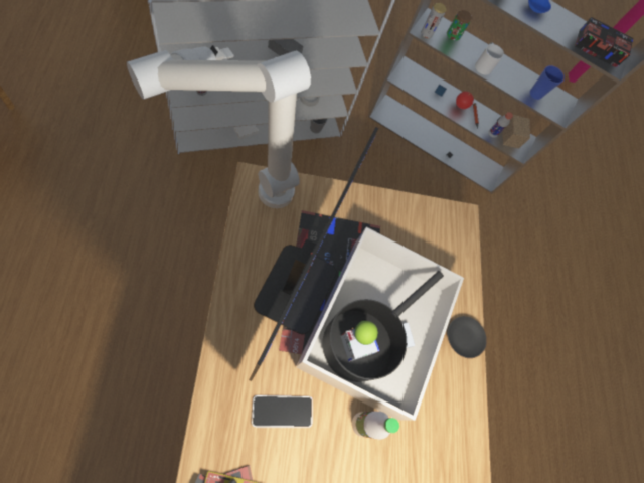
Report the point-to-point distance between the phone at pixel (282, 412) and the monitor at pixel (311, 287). ~0.33 m
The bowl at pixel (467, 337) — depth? ~1.29 m
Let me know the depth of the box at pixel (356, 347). ~1.15 m
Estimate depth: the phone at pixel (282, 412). ~1.12 m
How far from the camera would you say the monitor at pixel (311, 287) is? ~1.25 m
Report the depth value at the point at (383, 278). ~1.31 m
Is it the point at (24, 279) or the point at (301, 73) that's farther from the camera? the point at (24, 279)
